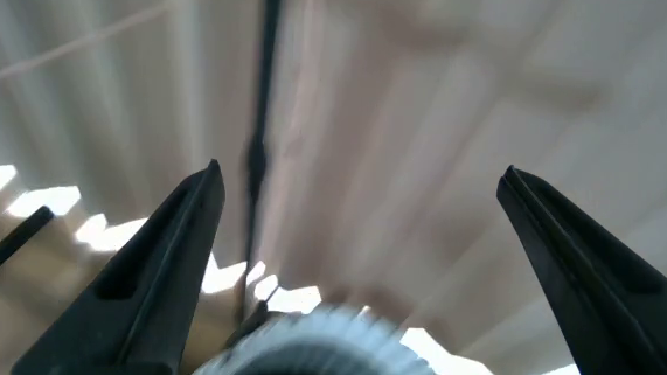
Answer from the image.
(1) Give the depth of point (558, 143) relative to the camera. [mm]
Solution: 579 mm
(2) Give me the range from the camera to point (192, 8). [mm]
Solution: 557 mm
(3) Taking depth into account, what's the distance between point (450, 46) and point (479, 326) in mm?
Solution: 822 mm
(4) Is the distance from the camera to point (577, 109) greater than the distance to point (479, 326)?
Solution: no
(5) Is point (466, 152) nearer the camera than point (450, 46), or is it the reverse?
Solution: point (450, 46)
